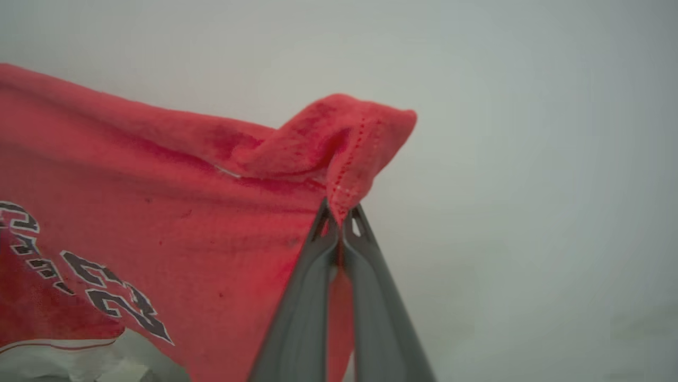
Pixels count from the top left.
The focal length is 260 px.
1. Please report the distance between the lens and point <545, 129>. [mm]
203
2. From where this photo was taken, how far away is point <374, 41>, in mm?
195
3. Measure how far point <541, 337> and point <106, 26> are from each other. [mm]
548
4. depth from camera for point <484, 94>
[mm]
200
5. Based on this photo, what's the distance between point <211, 77> and point <374, 41>, in mm?
140
6. Which is closer to the camera if you compare point <541, 337> and point <106, 26>?
point <106, 26>
7. How far is point <462, 98> from me, looking through this camera, in mm?
203
8. Camera distance of point <211, 77>, in mm?
221
